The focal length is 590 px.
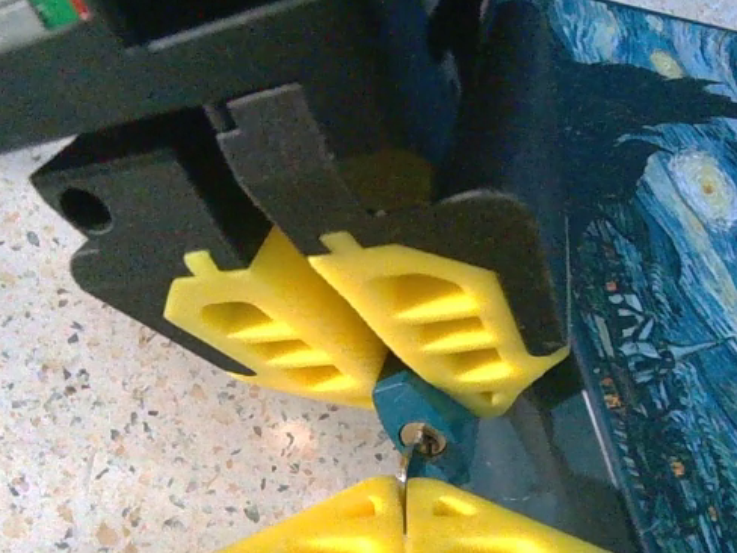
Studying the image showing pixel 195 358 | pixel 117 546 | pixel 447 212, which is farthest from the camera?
pixel 195 358

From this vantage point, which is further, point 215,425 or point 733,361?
point 215,425

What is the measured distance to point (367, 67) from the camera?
0.045m

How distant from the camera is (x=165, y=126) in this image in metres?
0.063

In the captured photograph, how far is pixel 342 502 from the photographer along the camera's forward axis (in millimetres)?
81

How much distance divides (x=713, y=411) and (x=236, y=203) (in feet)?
0.352

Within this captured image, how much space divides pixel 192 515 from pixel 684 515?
110mm

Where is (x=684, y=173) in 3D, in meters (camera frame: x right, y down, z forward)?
(0.081, -0.027, 0.148)

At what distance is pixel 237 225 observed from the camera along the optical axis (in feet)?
0.224

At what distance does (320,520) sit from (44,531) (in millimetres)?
91

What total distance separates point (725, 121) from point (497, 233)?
0.477ft

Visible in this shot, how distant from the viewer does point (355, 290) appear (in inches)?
2.79

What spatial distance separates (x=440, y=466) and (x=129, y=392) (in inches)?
3.45

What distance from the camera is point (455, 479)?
106 mm

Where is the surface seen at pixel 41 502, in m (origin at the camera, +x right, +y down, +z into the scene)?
(-0.074, 0.051, 0.135)

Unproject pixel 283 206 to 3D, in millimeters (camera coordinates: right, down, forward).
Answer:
(-8, -7, 58)

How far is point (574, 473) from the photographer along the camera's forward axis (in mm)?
113

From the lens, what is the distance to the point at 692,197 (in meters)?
0.145

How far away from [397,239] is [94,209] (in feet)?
0.121

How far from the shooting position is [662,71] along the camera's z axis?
16.3 centimetres

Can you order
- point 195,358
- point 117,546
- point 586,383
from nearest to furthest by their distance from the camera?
1. point 586,383
2. point 117,546
3. point 195,358

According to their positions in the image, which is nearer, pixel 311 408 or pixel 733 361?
pixel 733 361

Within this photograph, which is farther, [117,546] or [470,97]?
[117,546]
